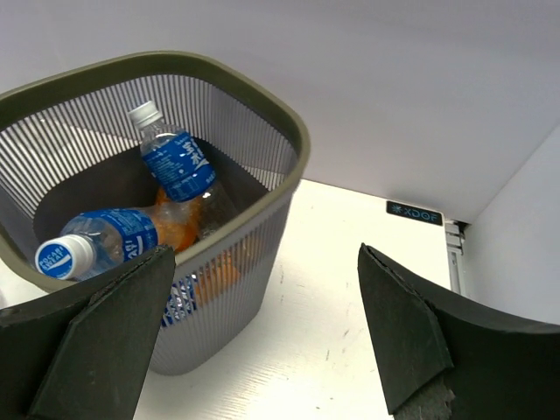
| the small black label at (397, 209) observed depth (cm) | 66.6 |
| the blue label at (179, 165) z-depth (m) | 0.387 |
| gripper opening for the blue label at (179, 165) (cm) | 5.9 |
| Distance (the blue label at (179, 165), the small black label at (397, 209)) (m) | 0.444 |
